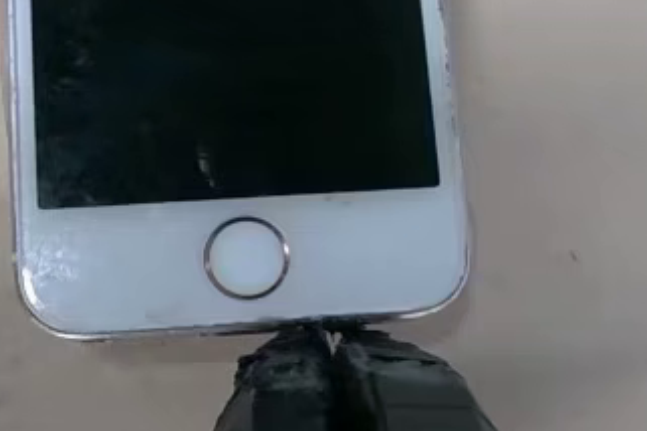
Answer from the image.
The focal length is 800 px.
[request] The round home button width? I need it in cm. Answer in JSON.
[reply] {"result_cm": 1.0}
